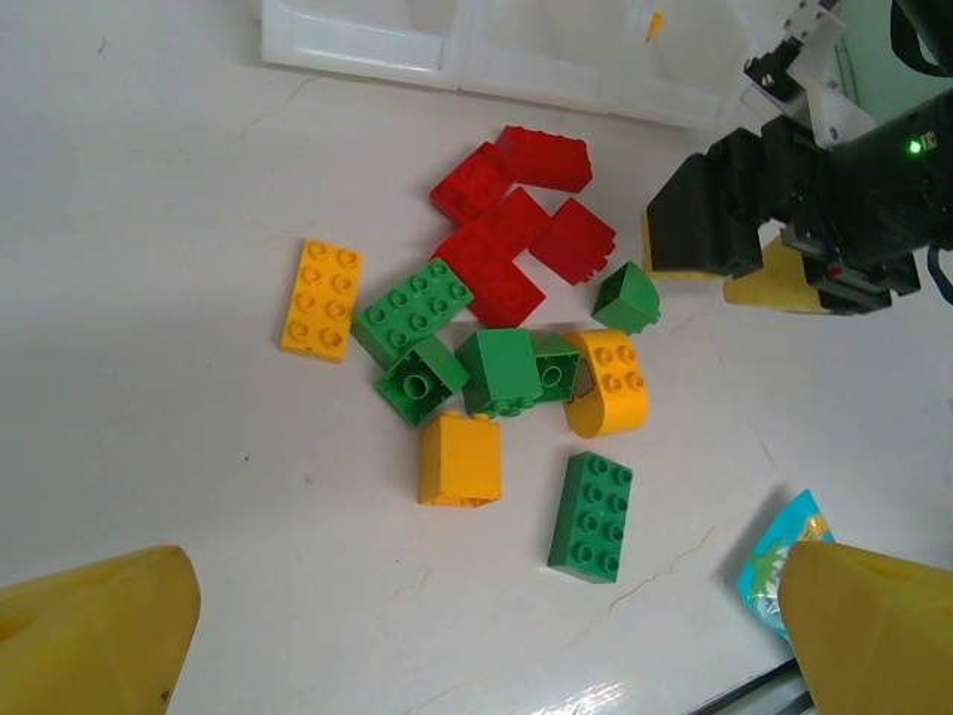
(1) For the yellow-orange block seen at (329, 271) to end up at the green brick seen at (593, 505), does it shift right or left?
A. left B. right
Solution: B.
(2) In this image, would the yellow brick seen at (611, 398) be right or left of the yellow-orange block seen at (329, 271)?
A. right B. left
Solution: A.
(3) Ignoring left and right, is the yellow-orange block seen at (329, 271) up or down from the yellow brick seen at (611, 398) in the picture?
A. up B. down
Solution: A.
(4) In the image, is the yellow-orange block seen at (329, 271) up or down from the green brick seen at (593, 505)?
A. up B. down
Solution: A.
